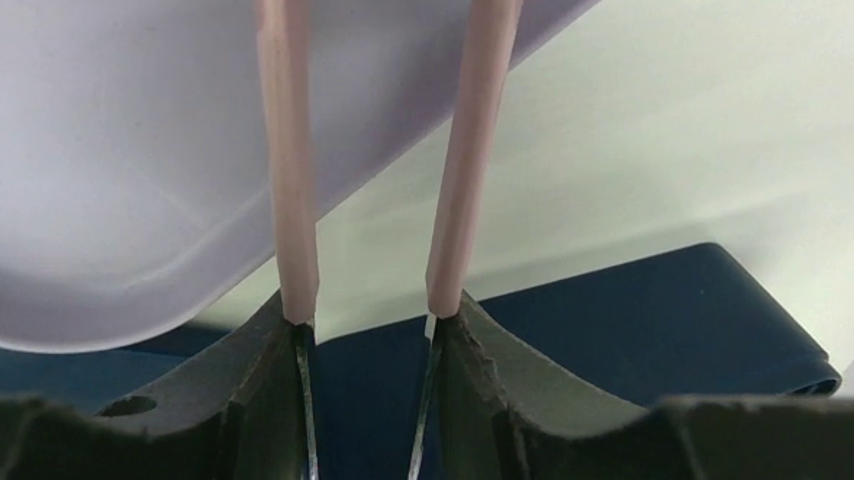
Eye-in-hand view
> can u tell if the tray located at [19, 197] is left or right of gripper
left
